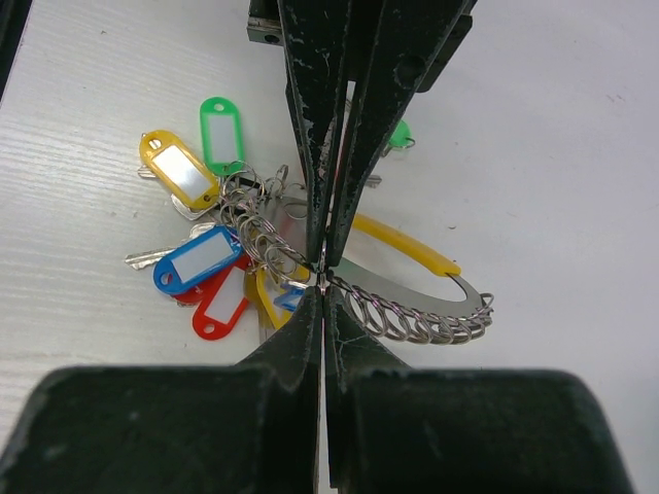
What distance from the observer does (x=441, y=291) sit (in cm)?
27.4

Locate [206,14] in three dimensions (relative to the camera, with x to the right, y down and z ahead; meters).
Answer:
(-0.073, -0.139, 0.237)

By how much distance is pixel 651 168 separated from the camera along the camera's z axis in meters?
0.383

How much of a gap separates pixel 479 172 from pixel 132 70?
23.9 centimetres

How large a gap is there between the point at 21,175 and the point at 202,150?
0.284 feet

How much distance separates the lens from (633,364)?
0.337 m

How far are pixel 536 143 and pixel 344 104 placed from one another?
10.63 inches

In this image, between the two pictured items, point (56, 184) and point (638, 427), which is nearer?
point (56, 184)

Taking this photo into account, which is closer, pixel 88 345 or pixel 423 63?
pixel 423 63

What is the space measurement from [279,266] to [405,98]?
0.323 feet

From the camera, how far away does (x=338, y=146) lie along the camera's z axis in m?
0.128

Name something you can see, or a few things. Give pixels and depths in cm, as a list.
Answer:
- blue tag (198, 258): 20.7 cm
- red tag (219, 304): 21.5 cm
- yellow tag (177, 170): 21.5 cm
- green tag (219, 131): 23.0 cm

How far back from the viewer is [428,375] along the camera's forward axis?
0.033m

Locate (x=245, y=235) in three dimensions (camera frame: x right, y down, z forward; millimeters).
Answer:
(-39, -6, 186)

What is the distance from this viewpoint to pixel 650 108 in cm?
39.5

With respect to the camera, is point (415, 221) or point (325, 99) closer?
point (325, 99)

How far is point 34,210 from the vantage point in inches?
7.56

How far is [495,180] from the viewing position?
30.6cm
